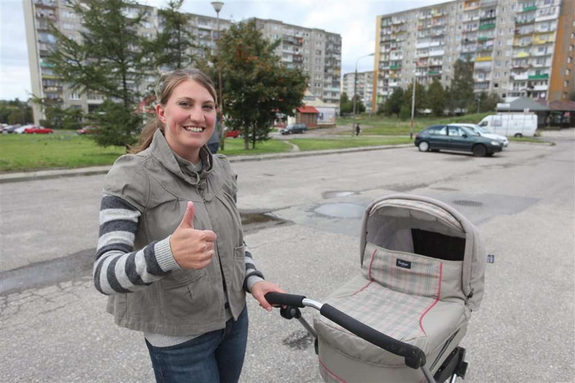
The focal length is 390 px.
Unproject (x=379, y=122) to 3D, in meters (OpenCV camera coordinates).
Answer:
(17.40, -12.94, 74.25)

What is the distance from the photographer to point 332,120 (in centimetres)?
6762

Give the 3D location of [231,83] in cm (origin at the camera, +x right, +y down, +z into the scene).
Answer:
(-265, -504, 1844)

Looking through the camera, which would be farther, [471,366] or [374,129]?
[374,129]

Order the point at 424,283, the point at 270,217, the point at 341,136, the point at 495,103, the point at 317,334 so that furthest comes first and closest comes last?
the point at 495,103
the point at 341,136
the point at 270,217
the point at 424,283
the point at 317,334

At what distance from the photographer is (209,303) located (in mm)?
1513

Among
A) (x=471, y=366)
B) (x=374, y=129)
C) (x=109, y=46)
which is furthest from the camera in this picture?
(x=374, y=129)

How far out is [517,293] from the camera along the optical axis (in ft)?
13.5

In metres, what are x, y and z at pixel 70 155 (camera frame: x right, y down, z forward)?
(-9.51, -1.56, 17.23)

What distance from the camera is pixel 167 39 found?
17844 millimetres

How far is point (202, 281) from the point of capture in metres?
1.47

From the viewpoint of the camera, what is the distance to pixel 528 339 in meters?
3.22

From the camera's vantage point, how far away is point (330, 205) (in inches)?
324

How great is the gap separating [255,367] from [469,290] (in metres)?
1.57

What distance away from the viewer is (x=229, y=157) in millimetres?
17031

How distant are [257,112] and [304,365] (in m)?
17.5

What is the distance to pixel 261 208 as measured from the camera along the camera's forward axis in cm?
790

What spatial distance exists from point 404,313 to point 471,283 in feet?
1.44

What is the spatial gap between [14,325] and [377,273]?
3093 mm

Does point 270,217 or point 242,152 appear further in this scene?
point 242,152

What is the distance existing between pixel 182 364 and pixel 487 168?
52.9 feet

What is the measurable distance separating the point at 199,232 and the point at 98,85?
1779 cm

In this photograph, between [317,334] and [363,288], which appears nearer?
[317,334]
